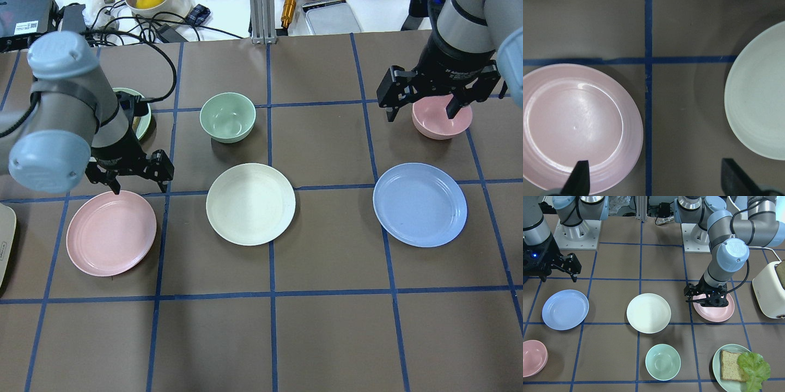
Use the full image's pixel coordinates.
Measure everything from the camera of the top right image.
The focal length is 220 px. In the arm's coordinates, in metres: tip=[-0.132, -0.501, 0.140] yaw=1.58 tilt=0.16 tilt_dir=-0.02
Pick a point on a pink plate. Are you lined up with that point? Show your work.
Pink plate: at (571, 128)
Where the gripper would land: (646, 101)
Gap right in the picture ≈ -0.106 m
Gap up in the picture ≈ -0.039 m
Picture right, in the arm's axes = (cos(yaw), sin(yaw)) = (cos(1.58), sin(1.58)) = (-0.009, 1.000)
Picture up, in the arm's axes = (-sin(yaw), cos(yaw)) = (-1.000, -0.009)
Move = gap right × picture right + gap up × picture up = -0.106 × (-0.009, 1.000) + (-0.039) × (-1.000, -0.009) = (0.040, -0.106) m
Goal = tip + move = (-0.132, -0.501) + (0.040, -0.106) = (-0.092, -0.607) m
Distance to move = √(0.040² + (-0.106)²) = 0.113 m
Lined up (within 0.02 m)? 0.113 ≥ 0.02, so no
